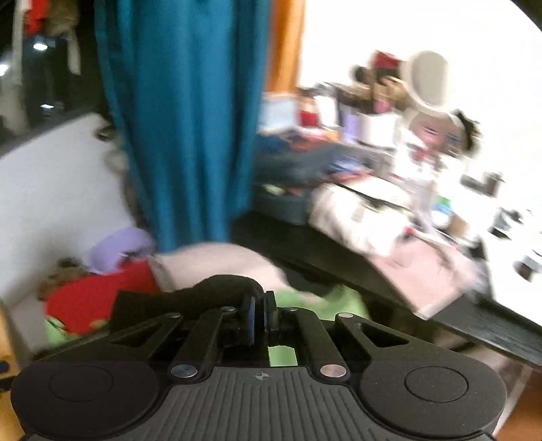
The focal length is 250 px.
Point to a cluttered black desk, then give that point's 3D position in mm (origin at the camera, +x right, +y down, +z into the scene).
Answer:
(305, 251), at (95, 25, 527)

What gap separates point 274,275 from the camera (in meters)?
0.344

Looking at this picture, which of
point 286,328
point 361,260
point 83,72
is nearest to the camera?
point 286,328

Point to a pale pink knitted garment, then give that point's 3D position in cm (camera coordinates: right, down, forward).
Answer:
(216,261), at (-5.8, 3.1, 35.5)

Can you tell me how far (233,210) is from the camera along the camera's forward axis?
60.4cm

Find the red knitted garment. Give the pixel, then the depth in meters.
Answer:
(95,299), 0.300 meters

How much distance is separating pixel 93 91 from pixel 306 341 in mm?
1853

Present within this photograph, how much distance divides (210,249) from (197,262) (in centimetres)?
4.9

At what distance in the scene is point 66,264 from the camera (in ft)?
5.004

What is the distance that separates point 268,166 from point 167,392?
1.809 ft

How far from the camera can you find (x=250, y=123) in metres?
0.476

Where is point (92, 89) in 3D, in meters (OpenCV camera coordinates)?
(-1.075, -0.967, 1.192)

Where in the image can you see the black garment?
(216, 291)

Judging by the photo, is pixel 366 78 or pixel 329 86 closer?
pixel 366 78

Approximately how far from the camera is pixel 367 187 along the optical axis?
52.2cm

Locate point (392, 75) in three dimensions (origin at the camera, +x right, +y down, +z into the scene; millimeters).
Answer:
(372, -457, 541)

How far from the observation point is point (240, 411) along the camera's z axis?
4.4 cm

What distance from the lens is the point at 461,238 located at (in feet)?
1.659

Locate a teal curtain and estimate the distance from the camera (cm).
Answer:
(183, 118), 39.1 cm

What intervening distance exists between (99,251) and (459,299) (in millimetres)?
1851

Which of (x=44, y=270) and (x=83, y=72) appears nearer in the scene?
(x=83, y=72)

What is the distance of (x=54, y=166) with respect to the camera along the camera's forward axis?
1.263m
